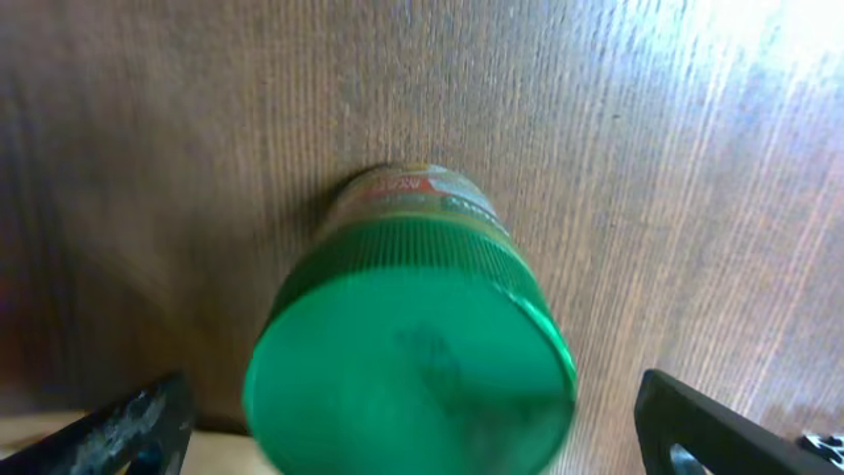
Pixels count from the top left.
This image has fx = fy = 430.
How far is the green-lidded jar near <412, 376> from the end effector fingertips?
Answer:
0.016 meters
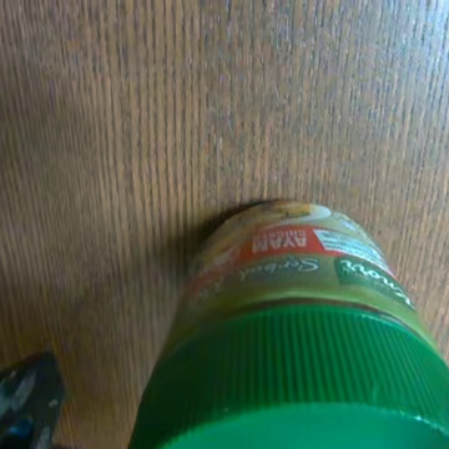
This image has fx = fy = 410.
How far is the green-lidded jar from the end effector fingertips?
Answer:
0.039 meters
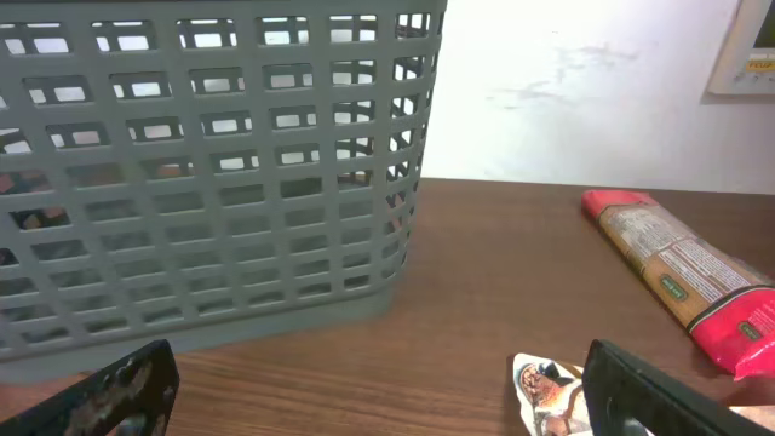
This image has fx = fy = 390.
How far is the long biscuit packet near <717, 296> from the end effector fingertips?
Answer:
0.355 meters
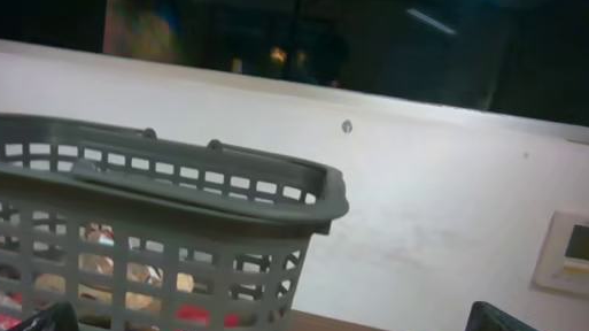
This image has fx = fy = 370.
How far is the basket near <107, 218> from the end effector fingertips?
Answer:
0.183 meters
